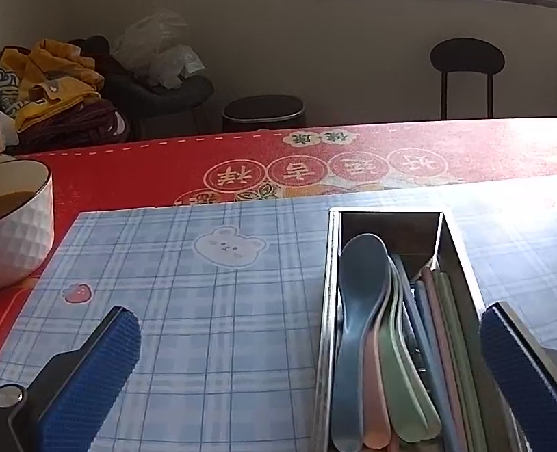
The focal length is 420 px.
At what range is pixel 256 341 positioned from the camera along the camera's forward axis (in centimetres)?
27.2

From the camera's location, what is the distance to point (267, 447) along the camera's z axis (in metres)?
0.205

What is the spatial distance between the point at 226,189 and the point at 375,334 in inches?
10.65

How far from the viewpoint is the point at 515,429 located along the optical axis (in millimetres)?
154

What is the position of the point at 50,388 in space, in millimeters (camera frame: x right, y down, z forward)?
(-47, 34, 73)

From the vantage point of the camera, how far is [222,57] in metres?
1.193

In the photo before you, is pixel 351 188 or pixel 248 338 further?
pixel 351 188

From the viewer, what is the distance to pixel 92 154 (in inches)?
22.95

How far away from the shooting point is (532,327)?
24.9 cm

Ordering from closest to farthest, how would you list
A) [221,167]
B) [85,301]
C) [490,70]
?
[85,301]
[221,167]
[490,70]

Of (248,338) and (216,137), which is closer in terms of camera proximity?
(248,338)

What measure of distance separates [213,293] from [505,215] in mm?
281

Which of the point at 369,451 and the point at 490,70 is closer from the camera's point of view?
the point at 369,451

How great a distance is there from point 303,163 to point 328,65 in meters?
0.836

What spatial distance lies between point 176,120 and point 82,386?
1.189 metres

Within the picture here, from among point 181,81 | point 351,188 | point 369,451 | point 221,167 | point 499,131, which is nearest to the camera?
point 369,451

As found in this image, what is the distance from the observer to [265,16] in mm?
1139

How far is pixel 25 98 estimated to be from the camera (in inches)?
28.24

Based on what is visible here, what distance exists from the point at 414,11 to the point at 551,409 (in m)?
1.333

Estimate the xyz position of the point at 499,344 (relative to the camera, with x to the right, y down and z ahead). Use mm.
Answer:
(55, 31, 92)

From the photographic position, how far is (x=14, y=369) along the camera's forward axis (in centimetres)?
24.8

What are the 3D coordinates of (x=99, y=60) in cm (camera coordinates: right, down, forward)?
(-45.1, -39.8, 92.1)

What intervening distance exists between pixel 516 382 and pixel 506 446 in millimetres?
109
